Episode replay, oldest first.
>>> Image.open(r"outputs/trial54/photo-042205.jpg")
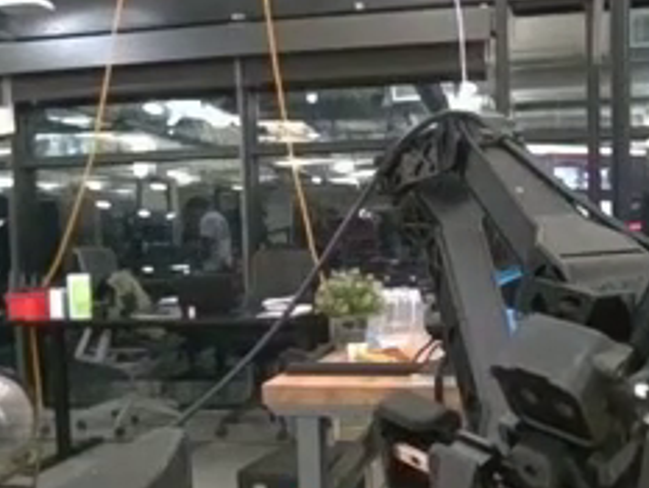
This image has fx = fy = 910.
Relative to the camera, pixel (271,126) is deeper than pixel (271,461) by 2.20 m.
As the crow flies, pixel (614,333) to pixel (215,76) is 4.49 m.
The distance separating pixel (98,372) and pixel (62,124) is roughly 1.37 m.
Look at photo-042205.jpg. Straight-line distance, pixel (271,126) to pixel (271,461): 2.51 m.
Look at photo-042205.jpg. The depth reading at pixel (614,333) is 0.45 m.
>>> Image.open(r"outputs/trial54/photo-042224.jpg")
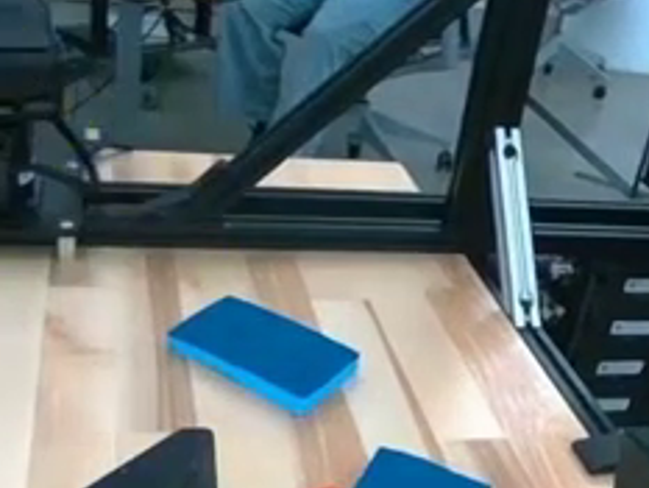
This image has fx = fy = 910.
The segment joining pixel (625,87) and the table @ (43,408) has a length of 3.60 m.
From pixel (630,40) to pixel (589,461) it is 3.52 m.
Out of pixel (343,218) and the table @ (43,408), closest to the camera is the table @ (43,408).
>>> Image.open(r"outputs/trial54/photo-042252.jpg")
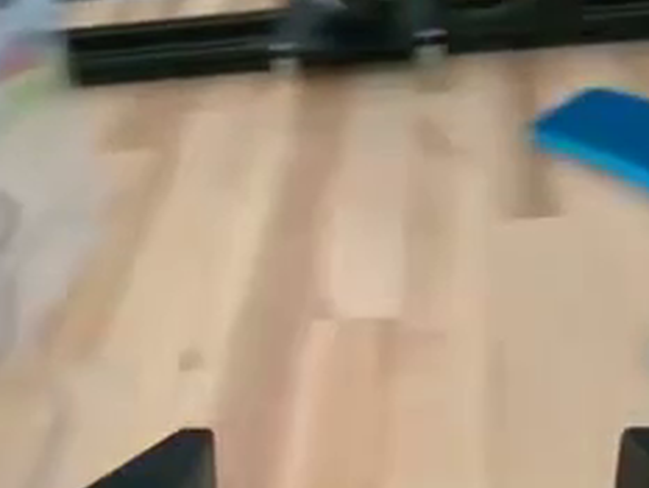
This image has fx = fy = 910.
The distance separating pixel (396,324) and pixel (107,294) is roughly 0.17 m.
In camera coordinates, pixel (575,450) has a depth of 0.36 m.
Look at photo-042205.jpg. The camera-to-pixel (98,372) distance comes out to 4.64 m.
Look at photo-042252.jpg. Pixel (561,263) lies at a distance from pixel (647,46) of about 0.26 m.
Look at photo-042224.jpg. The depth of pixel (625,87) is 3.73 m.
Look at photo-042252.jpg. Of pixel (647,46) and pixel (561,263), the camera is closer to pixel (561,263).
